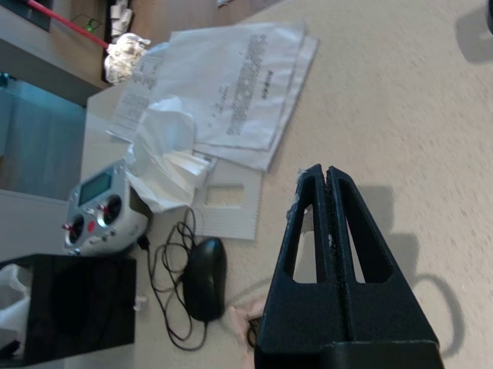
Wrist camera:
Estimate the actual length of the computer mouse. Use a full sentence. The length of the computer mouse is about 0.116 m.
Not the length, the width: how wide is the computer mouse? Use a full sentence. Measured across, the computer mouse comes to 0.064 m.
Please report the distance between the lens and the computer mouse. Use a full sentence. In camera coordinates, the computer mouse has a depth of 0.485 m.
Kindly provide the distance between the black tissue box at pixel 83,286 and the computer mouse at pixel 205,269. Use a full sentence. distance from the black tissue box at pixel 83,286 to the computer mouse at pixel 205,269 is roughly 0.202 m
